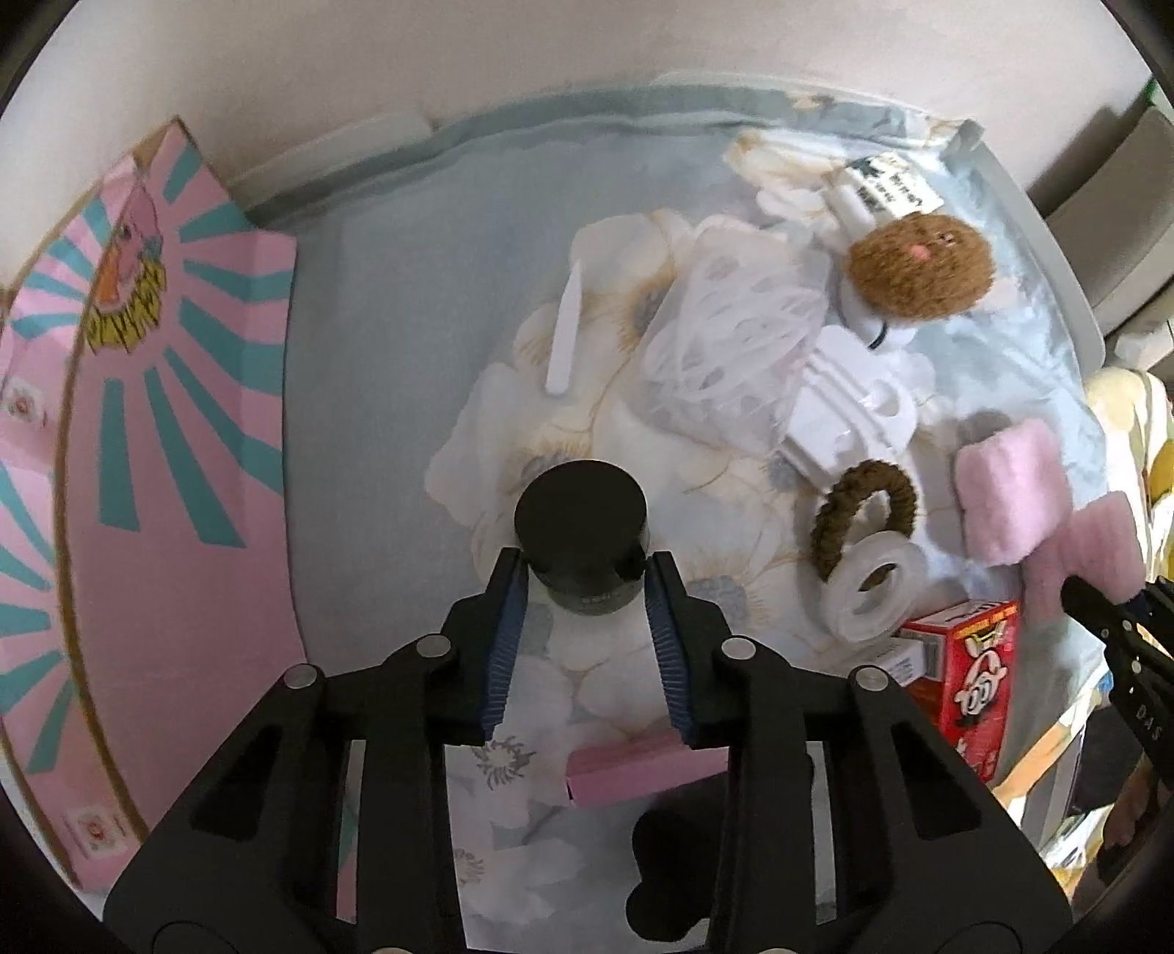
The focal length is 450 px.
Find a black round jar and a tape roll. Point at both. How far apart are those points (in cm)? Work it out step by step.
Black round jar: pixel (582, 533), depth ≈ 11.7 cm
Tape roll: pixel (869, 586), depth ≈ 13.6 cm
Difference across the image ≈ 10.7 cm
Depth difference = 13.6 - 11.7 = 1.9 cm
Total distance = √(difference across the image² + depth difference²) = √(10.7² + 1.9²) = 10.9 cm
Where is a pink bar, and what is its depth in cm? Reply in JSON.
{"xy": [646, 770], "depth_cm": 11.5}
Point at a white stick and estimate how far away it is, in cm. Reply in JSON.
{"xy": [564, 337], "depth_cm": 16.0}
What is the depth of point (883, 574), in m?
0.134
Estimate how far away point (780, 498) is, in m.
0.148
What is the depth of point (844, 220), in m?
0.171
